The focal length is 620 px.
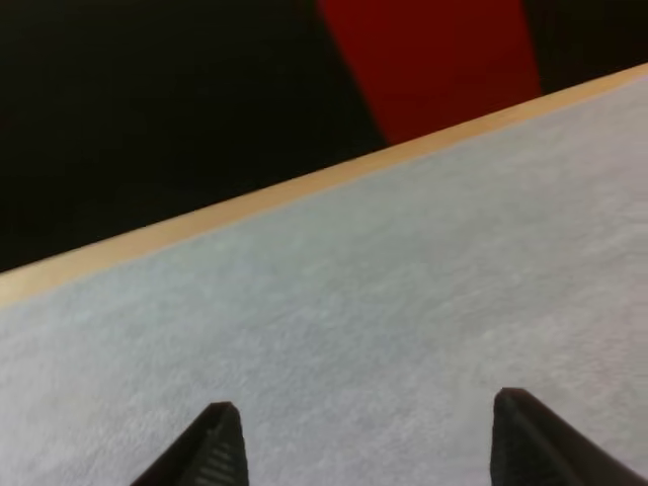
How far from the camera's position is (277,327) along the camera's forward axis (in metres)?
0.547

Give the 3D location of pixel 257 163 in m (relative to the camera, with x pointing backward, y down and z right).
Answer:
(-0.768, -0.113, -0.098)

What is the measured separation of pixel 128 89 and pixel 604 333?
0.582m

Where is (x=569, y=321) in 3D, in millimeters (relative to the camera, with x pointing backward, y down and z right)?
(-519, 56, 195)

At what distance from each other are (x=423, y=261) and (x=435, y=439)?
182 mm

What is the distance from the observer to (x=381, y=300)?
556 millimetres

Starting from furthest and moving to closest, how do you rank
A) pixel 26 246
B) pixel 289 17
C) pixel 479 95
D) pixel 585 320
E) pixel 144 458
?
pixel 479 95 → pixel 289 17 → pixel 26 246 → pixel 585 320 → pixel 144 458

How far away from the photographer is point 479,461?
17.40 inches

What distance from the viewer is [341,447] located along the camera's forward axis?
0.460 metres

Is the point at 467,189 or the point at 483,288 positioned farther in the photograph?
the point at 467,189

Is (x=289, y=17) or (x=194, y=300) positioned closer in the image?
(x=194, y=300)

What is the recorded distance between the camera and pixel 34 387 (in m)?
0.529

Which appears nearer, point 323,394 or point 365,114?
point 323,394

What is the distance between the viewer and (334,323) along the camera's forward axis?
0.543 metres

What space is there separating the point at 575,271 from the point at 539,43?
1.905ft

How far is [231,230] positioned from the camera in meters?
0.643

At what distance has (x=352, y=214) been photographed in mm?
642

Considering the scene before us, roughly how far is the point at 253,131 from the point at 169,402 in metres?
0.413

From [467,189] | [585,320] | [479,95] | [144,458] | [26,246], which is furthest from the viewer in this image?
[479,95]

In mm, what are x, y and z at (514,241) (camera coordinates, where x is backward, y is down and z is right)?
(-591, -12, 170)

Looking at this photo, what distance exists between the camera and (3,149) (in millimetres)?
750

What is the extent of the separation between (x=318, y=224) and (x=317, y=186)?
0.201ft

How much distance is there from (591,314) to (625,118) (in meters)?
0.301
